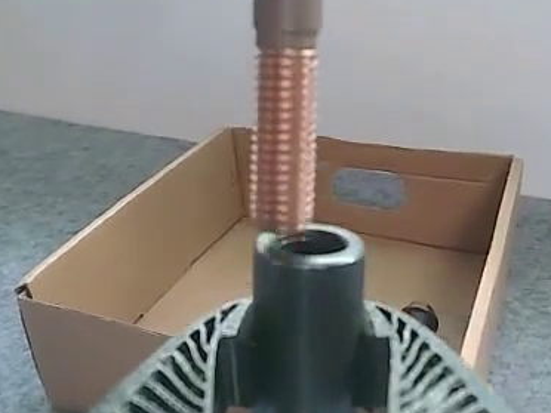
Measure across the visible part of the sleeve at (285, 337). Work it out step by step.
Actual size: about 2.0 cm
Opposite edges: (240, 334), (357, 342)
Size in the image = sqrt((357 - 240)^2 + (342 - 334)^2) = 117 px
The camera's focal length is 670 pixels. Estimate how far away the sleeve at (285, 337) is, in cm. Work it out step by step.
Depth = focal length * actual size / size in the image = 670 * 2.0 / 117 = 11.5 cm
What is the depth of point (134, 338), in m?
0.258
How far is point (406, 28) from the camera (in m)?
0.451
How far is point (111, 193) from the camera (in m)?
0.488
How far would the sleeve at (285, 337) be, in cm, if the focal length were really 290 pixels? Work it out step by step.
Depth = focal length * actual size / size in the image = 290 * 2.0 / 117 = 5.0 cm
